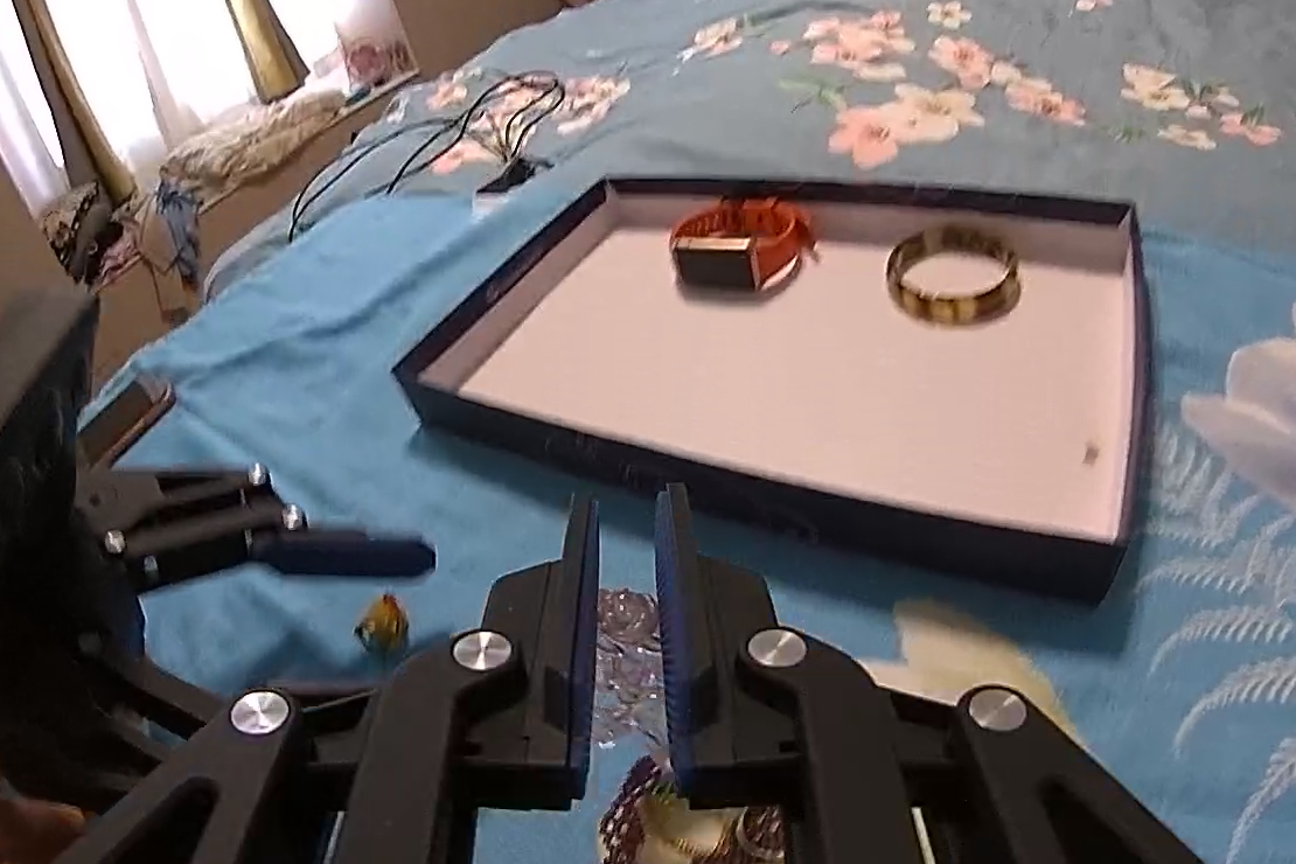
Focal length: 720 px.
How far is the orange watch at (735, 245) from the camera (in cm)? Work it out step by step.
Real size ~ 7.0 cm
Opposite edges: (670, 245), (810, 245)
Size in pixels = 810 - 670 = 140 px
Distance from the camera = focal length * real size / size in pixels = 720 * 7.0 / 140 = 36.0 cm
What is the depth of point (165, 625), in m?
0.263
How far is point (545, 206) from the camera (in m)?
0.482
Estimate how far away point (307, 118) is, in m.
2.195
